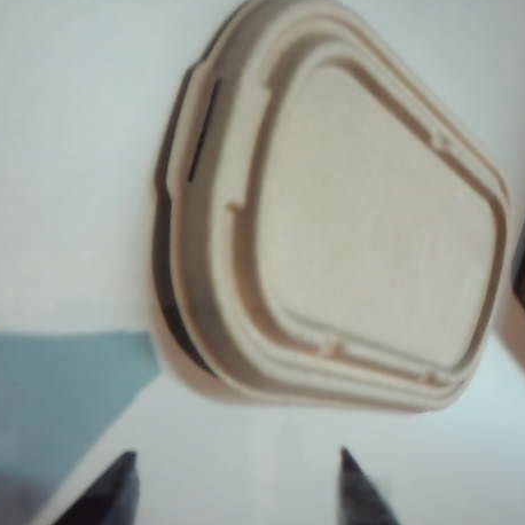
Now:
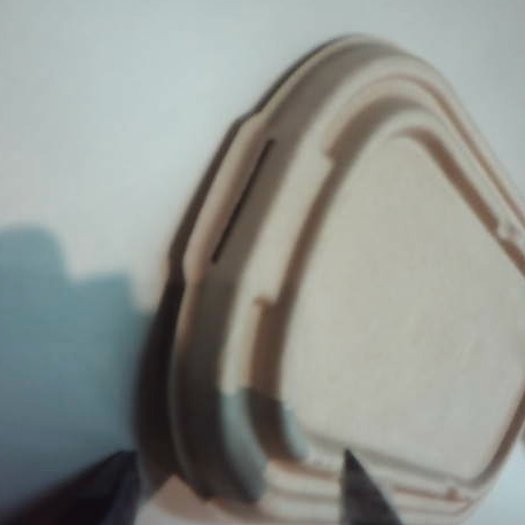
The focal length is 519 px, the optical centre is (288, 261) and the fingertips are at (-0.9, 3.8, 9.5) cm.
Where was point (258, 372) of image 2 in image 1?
[239, 263]
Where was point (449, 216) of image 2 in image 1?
[384, 131]
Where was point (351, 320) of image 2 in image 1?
[312, 224]
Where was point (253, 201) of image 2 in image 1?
[212, 129]
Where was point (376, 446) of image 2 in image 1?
[354, 330]
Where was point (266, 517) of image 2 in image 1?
[267, 381]
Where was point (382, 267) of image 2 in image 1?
[331, 179]
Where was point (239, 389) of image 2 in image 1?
[226, 275]
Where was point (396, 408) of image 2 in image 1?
[365, 299]
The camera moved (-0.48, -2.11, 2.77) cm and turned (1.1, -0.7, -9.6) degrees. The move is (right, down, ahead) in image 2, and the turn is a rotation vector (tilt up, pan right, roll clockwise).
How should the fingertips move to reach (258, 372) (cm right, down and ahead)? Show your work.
Same point in image 1: (239, 263)
Lens distortion: small
Without the rotation = (239, 263) rotated by (-1.1, 0.7, 9.6) degrees = (245, 265)
Shift in y = 265 - 372 = -107 px
Pixels from centre = 265 - 261 = 4 px
Depth = (focal length · move down - pixels from centre · move ahead) / shift = (519 · (-2.11) - 4 · 2.77) / (-107) = (-1095.09 - 11.08) / (-107) = -1106.17 / (-107) = 10.3 cm
Right of the camera = (x - centre x) · depth / focal length = (258 - 288) · 10.3 / 519 = -0.6 cm
Down from the camera = (y - centre y) · depth / focal length = (372 - 261) · 10.3 / 519 = 2.2 cm
From the fingertips = (right, down, depth) - fingertips = (-0.6, 2.2, 10.3) - (-0.9, 3.8, 9.5) = (0.3, -1.6, 0.8) cm
Between the fingers? no
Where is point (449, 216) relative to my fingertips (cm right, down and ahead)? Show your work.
Same point in image 1: (384, 131)
Lens distortion: small
Without the rotation = (384, 131) rotated by (-1.1, 0.7, 9.6) degrees = (410, 159)
Shift in y = 159 - 216 = -57 px
Pixels from centre = 159 - 261 = -102 px
Depth = (focal length · move down - pixels from centre · move ahead) / shift = (519 · (-2.11) - (-102) · 2.77) / (-57) = (-1095.09 - (-282.54)) / (-57) = -812.55 / (-57) = 14.3 cm
Right of the camera = (x - centre x) · depth / focal length = (449 - 288) · 14.3 / 519 = 4.4 cm
Down from the camera = (y - centre y) · depth / focal length = (216 - 261) · 14.3 / 519 = -1.2 cm
From the fingertips = (right, down, depth) - fingertips = (4.4, -1.2, 14.3) - (-0.9, 3.8, 9.5) = (5.3, -5.0, 4.8) cm
Between the fingers? no
